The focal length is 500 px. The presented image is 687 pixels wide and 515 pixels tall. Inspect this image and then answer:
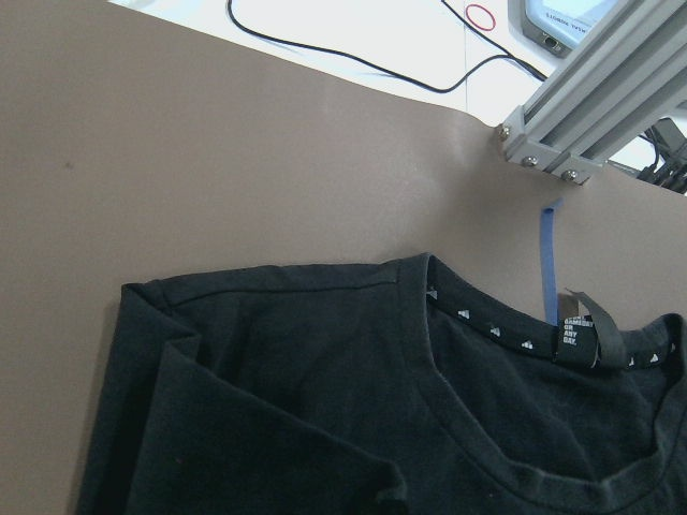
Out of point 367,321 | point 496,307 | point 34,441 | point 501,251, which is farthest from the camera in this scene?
point 501,251

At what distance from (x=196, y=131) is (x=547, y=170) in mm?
230

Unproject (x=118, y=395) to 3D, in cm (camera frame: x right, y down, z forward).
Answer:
(-9.1, 5.4, 20.1)

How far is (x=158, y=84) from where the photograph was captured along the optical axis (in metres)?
0.280

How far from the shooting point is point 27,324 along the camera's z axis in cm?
20.8

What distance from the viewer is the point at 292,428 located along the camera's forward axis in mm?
223

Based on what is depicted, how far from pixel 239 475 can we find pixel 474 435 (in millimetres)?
113

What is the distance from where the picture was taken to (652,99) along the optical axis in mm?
282

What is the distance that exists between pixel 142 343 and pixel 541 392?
0.205 meters

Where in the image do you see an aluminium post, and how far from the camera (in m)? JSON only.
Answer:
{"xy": [580, 118], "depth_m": 0.299}

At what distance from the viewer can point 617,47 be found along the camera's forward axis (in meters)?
0.255

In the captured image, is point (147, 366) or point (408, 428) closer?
point (147, 366)

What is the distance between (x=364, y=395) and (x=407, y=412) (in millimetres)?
22

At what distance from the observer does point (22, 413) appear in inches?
7.65

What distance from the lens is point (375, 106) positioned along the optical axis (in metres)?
0.326

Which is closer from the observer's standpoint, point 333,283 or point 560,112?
point 333,283

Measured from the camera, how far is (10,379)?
0.198 m

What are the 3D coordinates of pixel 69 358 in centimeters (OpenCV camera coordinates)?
(-11.5, 4.1, 20.8)
